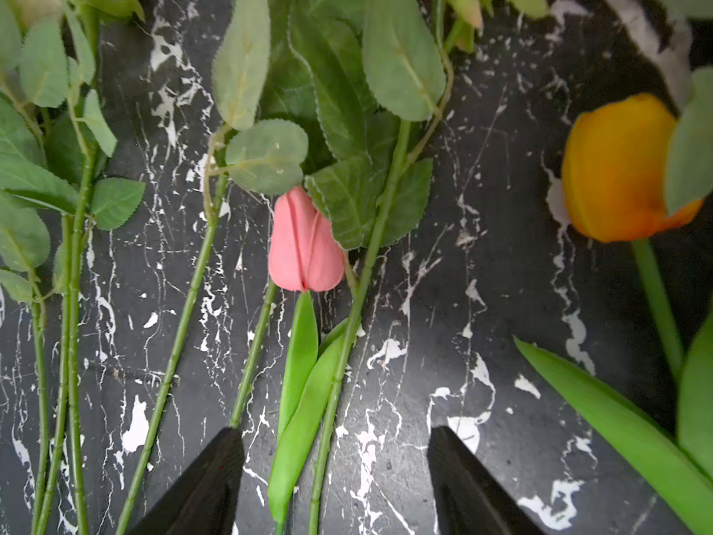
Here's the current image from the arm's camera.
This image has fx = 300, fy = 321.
Operator: To correct an aim that landed on the orange tulip at x=616, y=172 when the pink tulip at x=305, y=245 was the target, which way in the image should it move, left or right?
Robot: left
Operator: If the camera were pointing due south, would the orange tulip at x=616, y=172 be east or west of the pink tulip at x=305, y=245?
Robot: west
